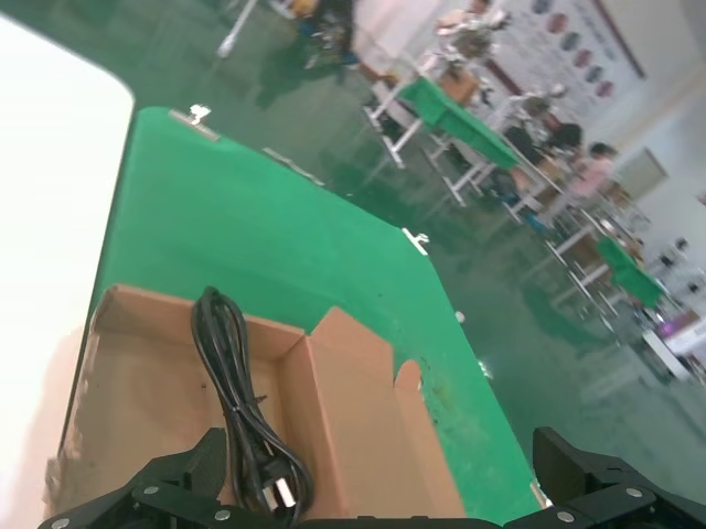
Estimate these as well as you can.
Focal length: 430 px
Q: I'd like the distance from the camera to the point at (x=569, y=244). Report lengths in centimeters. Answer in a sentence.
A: The point at (x=569, y=244) lies at roughly 482.9 centimeters from the camera.
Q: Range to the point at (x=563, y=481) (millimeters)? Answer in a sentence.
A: From the lens, the point at (x=563, y=481) is about 123 millimeters away.
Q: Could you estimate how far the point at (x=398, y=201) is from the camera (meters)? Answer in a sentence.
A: The point at (x=398, y=201) lies at roughly 3.365 meters from the camera.
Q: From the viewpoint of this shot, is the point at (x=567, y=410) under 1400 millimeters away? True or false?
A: False.
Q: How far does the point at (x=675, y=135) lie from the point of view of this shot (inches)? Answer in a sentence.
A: The point at (x=675, y=135) has a depth from the camera of 202.2 inches.
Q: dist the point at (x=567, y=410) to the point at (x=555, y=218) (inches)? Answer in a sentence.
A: The direct distance between the point at (x=567, y=410) and the point at (x=555, y=218) works out to 119.4 inches.
